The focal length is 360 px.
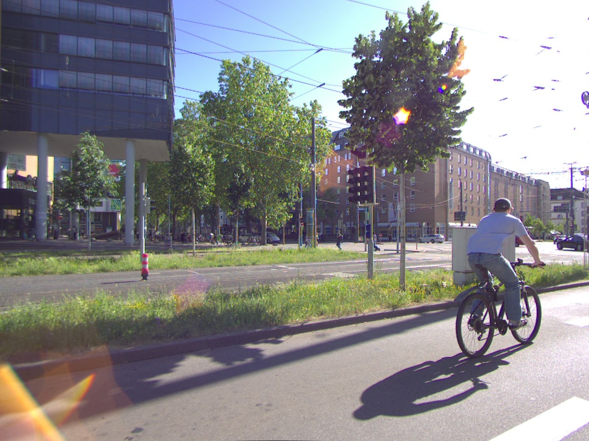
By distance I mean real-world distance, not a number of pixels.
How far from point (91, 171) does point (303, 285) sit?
2325cm

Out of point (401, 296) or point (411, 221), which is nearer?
point (401, 296)

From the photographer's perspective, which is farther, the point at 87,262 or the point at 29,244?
the point at 29,244

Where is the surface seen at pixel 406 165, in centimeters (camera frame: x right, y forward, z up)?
(238, 784, 113)

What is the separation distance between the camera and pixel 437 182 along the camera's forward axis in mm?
76824

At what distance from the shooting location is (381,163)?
8.62 meters

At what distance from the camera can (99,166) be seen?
2578cm

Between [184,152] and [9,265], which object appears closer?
[9,265]

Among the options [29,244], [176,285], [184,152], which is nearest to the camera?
[176,285]

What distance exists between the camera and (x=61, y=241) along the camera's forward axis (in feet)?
100

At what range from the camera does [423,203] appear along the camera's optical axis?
76419 millimetres

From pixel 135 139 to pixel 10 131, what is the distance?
10621mm

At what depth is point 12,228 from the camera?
3645 centimetres

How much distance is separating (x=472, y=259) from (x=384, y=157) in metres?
4.65

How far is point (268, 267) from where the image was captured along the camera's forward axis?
50.0 feet

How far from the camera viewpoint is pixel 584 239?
527 inches

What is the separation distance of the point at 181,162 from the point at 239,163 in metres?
14.1

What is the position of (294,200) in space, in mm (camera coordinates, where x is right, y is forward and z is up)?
(23, 45250, 2406)

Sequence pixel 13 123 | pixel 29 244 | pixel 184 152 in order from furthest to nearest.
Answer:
pixel 13 123, pixel 29 244, pixel 184 152

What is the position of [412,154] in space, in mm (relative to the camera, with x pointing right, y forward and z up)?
(2436, 7642, 1311)

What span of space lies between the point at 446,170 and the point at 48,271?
79.5 meters

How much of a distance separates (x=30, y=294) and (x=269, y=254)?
525 inches

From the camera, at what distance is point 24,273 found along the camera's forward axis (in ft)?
40.0
